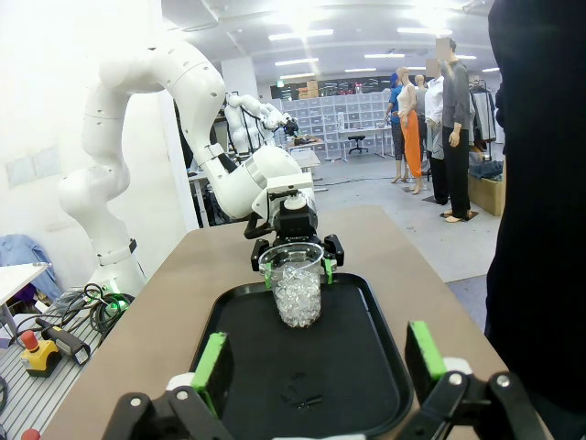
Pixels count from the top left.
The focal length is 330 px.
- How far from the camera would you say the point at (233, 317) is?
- Maybe 50.2 cm.
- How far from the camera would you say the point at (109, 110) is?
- Maybe 69.7 cm.
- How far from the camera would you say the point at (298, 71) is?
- Maybe 556.4 cm.
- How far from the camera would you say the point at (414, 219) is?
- Maybe 332.7 cm.
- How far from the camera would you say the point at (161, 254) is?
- Maybe 196.7 cm.
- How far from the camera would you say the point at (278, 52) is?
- Maybe 521.5 cm.
